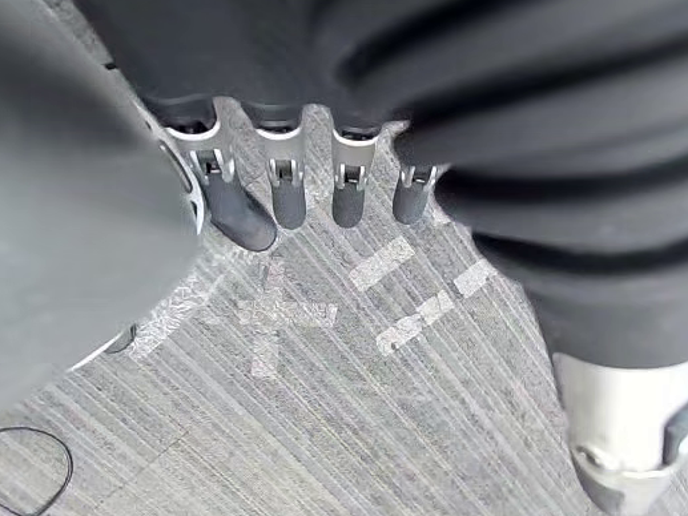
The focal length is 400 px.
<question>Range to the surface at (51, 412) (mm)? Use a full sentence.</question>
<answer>In this image, the depth of the surface at (51, 412) is roughly 652 mm.</answer>
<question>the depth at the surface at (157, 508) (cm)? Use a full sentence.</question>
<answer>The surface at (157, 508) lies at roughly 69.4 cm from the camera.</answer>
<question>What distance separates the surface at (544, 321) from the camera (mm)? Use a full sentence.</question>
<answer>From where the picture was taken, the surface at (544, 321) is about 79 mm away.</answer>
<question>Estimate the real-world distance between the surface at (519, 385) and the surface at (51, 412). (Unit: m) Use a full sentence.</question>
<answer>Taking depth into account, the surface at (519, 385) and the surface at (51, 412) are 0.761 m apart.</answer>
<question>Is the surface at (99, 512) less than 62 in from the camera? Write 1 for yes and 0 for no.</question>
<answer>1</answer>
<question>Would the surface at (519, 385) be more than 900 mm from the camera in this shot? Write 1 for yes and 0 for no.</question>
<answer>0</answer>
